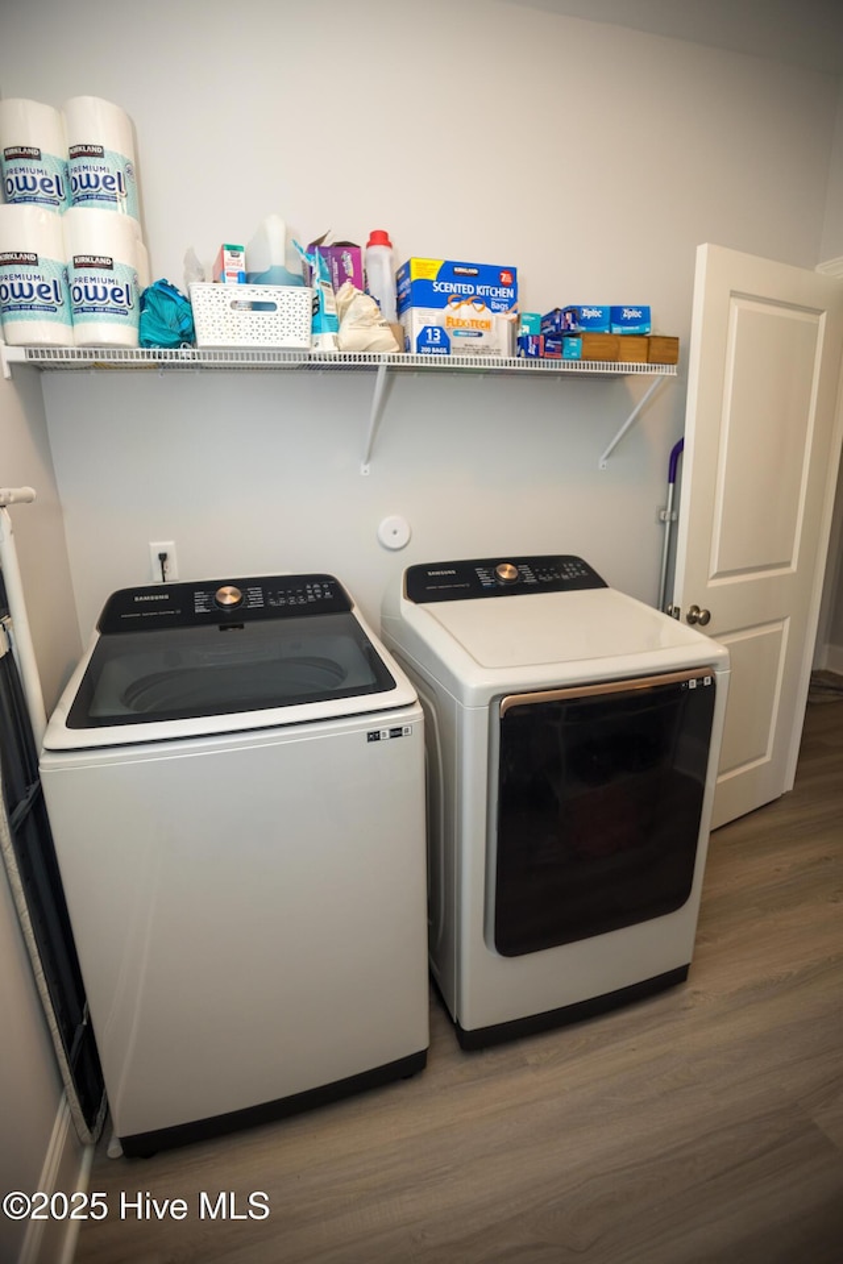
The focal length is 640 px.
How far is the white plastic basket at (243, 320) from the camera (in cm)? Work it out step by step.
Opposite edges: (192, 315), (311, 317)
Actual span ≈ 25.3 cm
Span in the image = sqrt((311 - 192)^2 + (317 - 315)^2) = 119 px
Distance from the camera = focal length * actual span / span in the image = 640 * 25.3 / 119 = 136.1 cm
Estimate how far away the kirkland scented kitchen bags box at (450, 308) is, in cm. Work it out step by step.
Opposite edges: (397, 305), (518, 305)
Actual span ≈ 29.8 cm
Span in the image = 518 - 397 = 121 px
Distance from the camera = focal length * actual span / span in the image = 640 * 29.8 / 121 = 157.6 cm
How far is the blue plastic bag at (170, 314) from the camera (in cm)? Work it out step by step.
Opposite edges: (163, 278), (163, 349)
Actual span ≈ 15.0 cm
Span in the image = 349 - 278 = 71 px
Distance from the camera = focal length * actual span / span in the image = 640 * 15.0 / 71 = 135.2 cm
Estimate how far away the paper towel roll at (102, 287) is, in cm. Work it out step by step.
Opposite edges: (99, 210), (104, 347)
Actual span ≈ 27.4 cm
Span in the image = sqrt((104 - 99)^2 + (347 - 210)^2) = 137 px
Distance from the camera = focal length * actual span / span in the image = 640 * 27.4 / 137 = 128.0 cm
